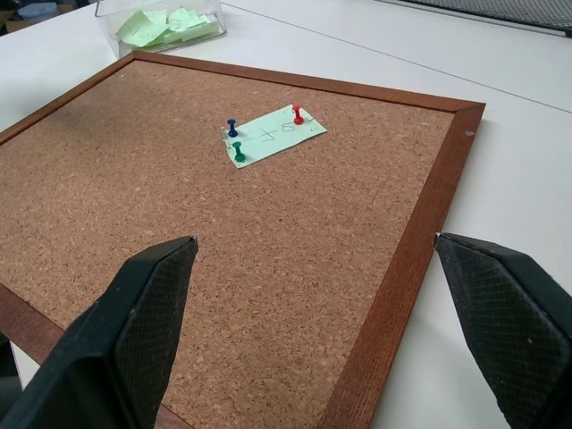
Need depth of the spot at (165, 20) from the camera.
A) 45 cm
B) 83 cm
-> A
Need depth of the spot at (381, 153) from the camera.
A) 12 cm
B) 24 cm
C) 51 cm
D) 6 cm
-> B
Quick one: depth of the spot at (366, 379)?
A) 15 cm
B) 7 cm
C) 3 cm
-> A
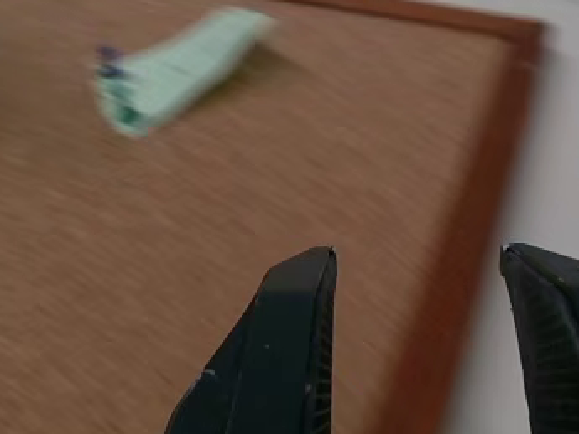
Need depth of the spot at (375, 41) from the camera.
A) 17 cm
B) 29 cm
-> B
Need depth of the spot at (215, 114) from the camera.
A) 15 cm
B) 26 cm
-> B
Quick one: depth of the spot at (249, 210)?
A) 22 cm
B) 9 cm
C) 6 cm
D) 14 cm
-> A
